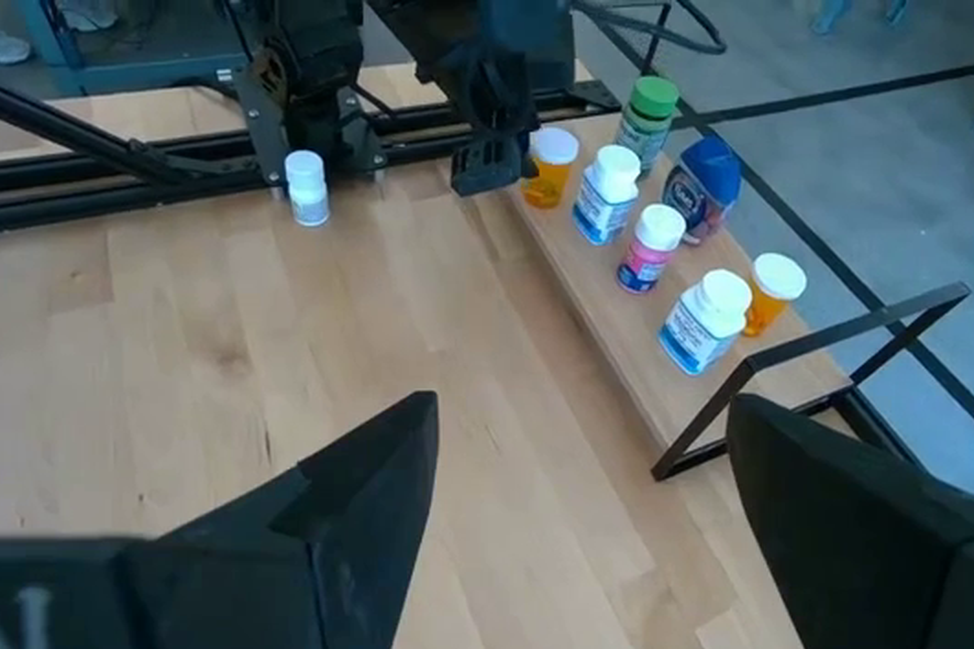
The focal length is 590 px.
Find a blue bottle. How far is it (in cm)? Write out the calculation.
Location: (708, 182)
Opposite edges: (676, 163), (726, 214)
Size in the image = sqrt((726 - 676)^2 + (214 - 163)^2) = 71 px
Real size ≈ 6.9 cm
Distance from the camera = focal length * real size / size in the image = 590 * 6.9 / 71 = 57.3 cm
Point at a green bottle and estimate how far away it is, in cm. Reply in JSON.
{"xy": [648, 114], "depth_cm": 57.5}
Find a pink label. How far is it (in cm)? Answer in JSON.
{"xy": [648, 252], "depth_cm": 50.4}
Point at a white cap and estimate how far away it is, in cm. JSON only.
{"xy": [773, 288], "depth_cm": 49.2}
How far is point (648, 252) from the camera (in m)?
0.504
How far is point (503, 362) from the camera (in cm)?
53.6
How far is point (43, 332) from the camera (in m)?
0.480
